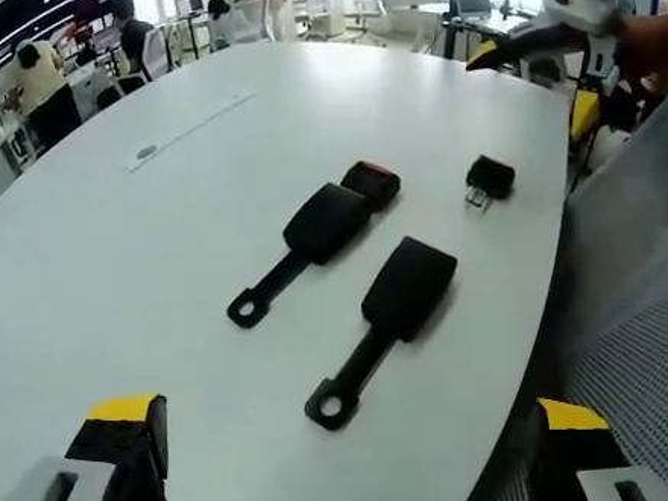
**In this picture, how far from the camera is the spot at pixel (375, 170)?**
Roughly 323 mm.

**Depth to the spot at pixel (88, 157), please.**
Around 454 mm.

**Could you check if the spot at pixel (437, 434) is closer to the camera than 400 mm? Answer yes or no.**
yes

